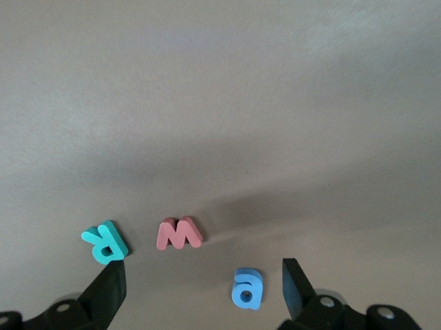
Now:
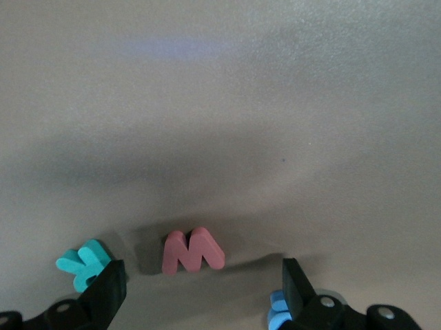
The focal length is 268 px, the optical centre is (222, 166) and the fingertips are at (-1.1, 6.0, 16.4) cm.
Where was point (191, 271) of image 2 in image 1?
[178, 248]
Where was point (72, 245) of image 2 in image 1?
[93, 223]
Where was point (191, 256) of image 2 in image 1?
[178, 237]
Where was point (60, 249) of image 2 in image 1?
[84, 226]
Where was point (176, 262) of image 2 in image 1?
[167, 241]
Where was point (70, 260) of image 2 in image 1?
[91, 233]
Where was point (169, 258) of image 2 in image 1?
[162, 237]
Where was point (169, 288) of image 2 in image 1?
[161, 260]
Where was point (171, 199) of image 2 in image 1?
[166, 194]
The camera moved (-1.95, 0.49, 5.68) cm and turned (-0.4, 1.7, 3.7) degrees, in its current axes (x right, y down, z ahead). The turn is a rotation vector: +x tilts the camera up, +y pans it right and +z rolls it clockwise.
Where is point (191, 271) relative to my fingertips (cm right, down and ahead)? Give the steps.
Same point in image 1: (178, 248)
Lens distortion: small
Without the rotation = (178, 248) rotated by (0.4, -1.7, -3.7) degrees = (175, 249)
Shift in y = 249 - 271 = -22 px
Pixels from centre = 249 - 166 = 83 px
Depth = (focal length × move down - pixels from centre × move ahead) / shift = (268 × 0.49 - 83 × 5.68) / (-22) = (131.32 - 471.44) / (-22) = -340.12 / (-22) = 15.5 cm
Right of the camera = (x - centre x) × depth / focal length = (191 - 222) × 15.5 / 268 = -1.8 cm
Down from the camera = (y - centre y) × depth / focal length = (271 - 166) × 15.5 / 268 = 6.1 cm
Offset = (right, down, depth) - fingertips = (-1.8, 6.1, 15.5) - (-1.1, 6.0, 16.4) = (-0.7, 0.1, -0.9) cm
Would closing now pinch that exact spot? yes
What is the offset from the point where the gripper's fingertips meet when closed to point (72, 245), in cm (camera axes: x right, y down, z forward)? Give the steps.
Same point in image 1: (93, 223)
Lens distortion: small
Without the rotation = (93, 223) rotated by (0.4, -1.7, -3.7) degrees = (87, 230)
Shift in x = 87 - 72 = 15 px
Pixels from centre = 87 - 222 = -135 px
Depth = (focal length × move right - pixels from centre × move ahead) / shift = (268 × (-1.95) - (-135) × 5.68) / 15 = (-522.6 - (-766.8)) / 15 = 244.2 / 15 = 16.3 cm
Right of the camera = (x - centre x) × depth / focal length = (72 - 222) × 16.3 / 268 = -9.1 cm
Down from the camera = (y - centre y) × depth / focal length = (245 - 166) × 16.3 / 268 = 4.8 cm
Offset = (right, down, depth) - fingertips = (-9.1, 4.8, 16.3) - (-1.1, 6.0, 16.4) = (-8.0, -1.2, -0.1) cm
Would closing now pinch that exact spot? no
